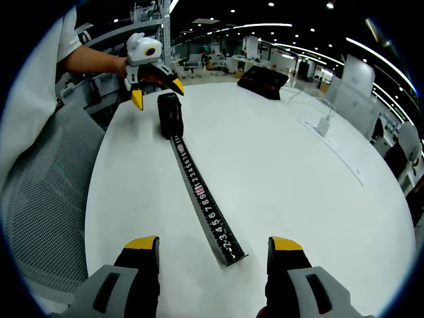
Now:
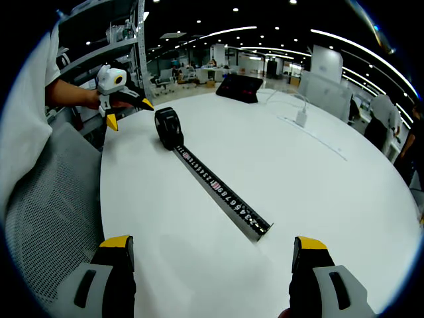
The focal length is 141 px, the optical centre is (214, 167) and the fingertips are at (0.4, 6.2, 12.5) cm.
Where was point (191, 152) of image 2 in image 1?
[185, 145]
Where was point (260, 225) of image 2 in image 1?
[234, 250]
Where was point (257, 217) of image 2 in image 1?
[233, 240]
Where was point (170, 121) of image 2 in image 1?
[171, 108]
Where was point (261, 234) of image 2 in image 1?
[231, 261]
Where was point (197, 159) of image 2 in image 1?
[189, 155]
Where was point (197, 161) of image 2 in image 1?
[188, 157]
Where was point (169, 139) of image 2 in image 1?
[167, 127]
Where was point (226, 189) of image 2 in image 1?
[209, 197]
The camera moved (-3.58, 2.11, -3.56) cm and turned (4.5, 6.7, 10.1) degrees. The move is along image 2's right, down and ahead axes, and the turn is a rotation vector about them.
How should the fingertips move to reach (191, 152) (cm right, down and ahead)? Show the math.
Same point in image 1: (185, 145)
Lens distortion: small
Without the rotation = (185, 145) rotated by (-4.5, -6.7, -10.1) degrees = (165, 163)
Parallax in x = 165 − 191 = -26 px
Pixels from centre = 165 − 214 = -49 px
Depth = (focal length × move right − pixels from centre × move ahead) / parallax = (141 × (-3.58) − (-49) × (-3.56)) / (-26) = (-504.78 − 174.44) / (-26) = -679.22 / (-26) = 26.1 cm
Right of the camera = (x − centre x) × depth / focal length = (191 − 214) × 26.1 / 141 = -4.3 cm
Down from the camera = (y − centre y) × depth / focal length = (152 − 167) × 26.1 / 141 = -2.8 cm
From the fingertips = (right, down, depth) − fingertips = (-4.3, -2.8, 26.1) − (0.4, 6.2, 12.5) = (-4.7, -9.0, 13.6) cm
Between the fingers? no
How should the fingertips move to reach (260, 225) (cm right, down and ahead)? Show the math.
Same point in image 1: (234, 250)
Lens distortion: too large to triangulate
Depth by eye ≈ 15.8 cm
Right of the camera ≈ 5.8 cm
Down from the camera ≈ 7.2 cm
From the fingertips = (right, down, depth) − fingertips = (5.8, 7.2, 15.8) − (0.4, 6.2, 12.5) = (5.4, 1.0, 3.3) cm
Between the fingers? no
